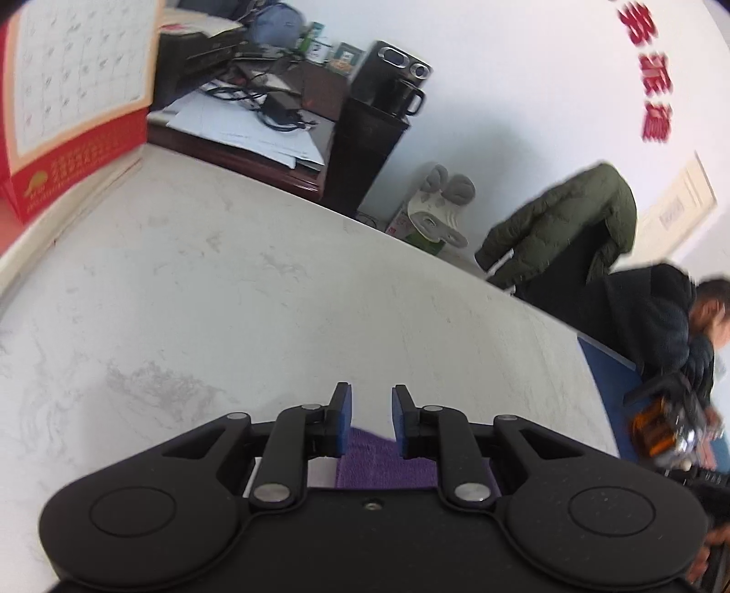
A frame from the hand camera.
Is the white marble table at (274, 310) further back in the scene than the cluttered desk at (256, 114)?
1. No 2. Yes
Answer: 1.
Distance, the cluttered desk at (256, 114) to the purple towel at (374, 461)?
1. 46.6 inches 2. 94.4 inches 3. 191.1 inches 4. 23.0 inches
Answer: 4.
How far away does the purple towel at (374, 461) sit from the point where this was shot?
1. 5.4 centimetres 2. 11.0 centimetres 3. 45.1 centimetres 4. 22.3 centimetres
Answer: 4.
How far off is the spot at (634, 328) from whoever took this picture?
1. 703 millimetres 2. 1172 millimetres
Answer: 1.
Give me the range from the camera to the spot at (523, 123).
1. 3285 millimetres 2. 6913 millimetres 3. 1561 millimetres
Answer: 3.
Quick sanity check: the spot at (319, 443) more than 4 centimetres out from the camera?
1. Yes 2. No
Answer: 1.
